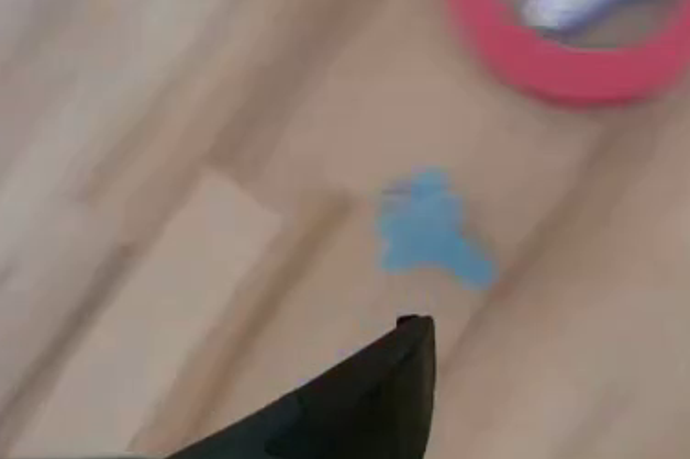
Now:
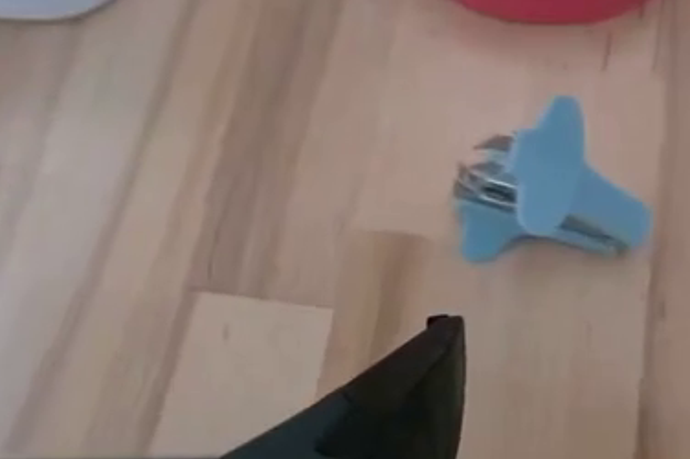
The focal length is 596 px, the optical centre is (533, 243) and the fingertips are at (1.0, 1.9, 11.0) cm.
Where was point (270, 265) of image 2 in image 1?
[255, 170]
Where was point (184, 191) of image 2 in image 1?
[219, 91]
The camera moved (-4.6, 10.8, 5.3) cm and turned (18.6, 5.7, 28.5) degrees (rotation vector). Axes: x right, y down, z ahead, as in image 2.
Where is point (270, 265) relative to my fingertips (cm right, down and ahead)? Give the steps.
Same point in image 1: (255, 170)
Lens distortion: small
Without the rotation = (255, 170) rotated by (-18.6, -5.7, -28.5) degrees = (213, 534)
Disparity in y = 534 - 265 = 269 px
Pixels from centre = 534 - 243 = 291 px
Depth = (focal length * move down - pixels from centre * move ahead) / disparity = (596 * 10.8 - 291 * 5.3) / 269 = (6436.8 - 1542.3) / 269 = 4894.5 / 269 = 18.2 cm
Right of the camera = (x - centre x) * depth / focal length = (270 - 533) * 18.2 / 596 = -8.0 cm
Down from the camera = (y - centre y) * depth / focal length = (265 - 243) * 18.2 / 596 = 0.7 cm
Offset = (right, down, depth) - fingertips = (-8.0, 0.7, 18.2) - (1.0, 1.9, 11.0) = (-9.0, -1.2, 7.2) cm
Between the fingers? no
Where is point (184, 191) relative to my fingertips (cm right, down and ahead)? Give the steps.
Same point in image 1: (219, 91)
Lens distortion: small
Without the rotation = (219, 91) rotated by (-18.6, -5.7, -28.5) degrees = (147, 472)
Disparity in y = 472 - 191 = 281 px
Pixels from centre = 472 - 243 = 229 px
Depth = (focal length * move down - pixels from centre * move ahead) / disparity = (596 * 10.8 - 229 * 5.3) / 281 = (6436.8 - 1213.7) / 281 = 5223.1 / 281 = 18.6 cm
Right of the camera = (x - centre x) * depth / focal length = (184 - 533) * 18.6 / 596 = -10.9 cm
Down from the camera = (y - centre y) * depth / focal length = (191 - 243) * 18.6 / 596 = -1.6 cm
Offset = (right, down, depth) - fingertips = (-10.9, -1.6, 18.6) - (1.0, 1.9, 11.0) = (-11.9, -3.5, 7.6) cm
Between the fingers? no
